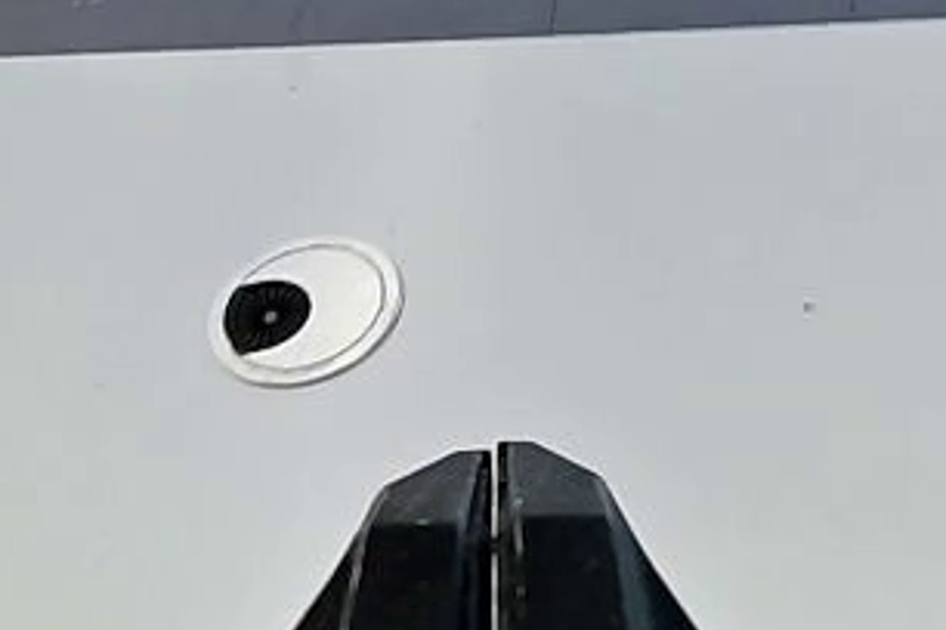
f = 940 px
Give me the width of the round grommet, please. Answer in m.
0.061m
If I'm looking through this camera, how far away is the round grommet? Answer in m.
0.291m
